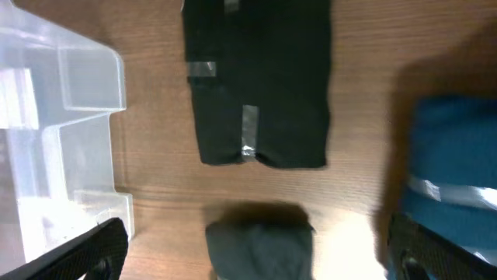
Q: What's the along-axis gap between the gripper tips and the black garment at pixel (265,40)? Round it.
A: 15cm.
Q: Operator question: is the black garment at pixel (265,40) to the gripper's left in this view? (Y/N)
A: N.
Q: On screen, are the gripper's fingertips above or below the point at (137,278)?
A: Above.
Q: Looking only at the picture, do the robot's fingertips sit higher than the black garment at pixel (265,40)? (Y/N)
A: N.
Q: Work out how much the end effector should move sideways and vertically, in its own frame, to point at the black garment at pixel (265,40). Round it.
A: Right 1cm; up 6cm.
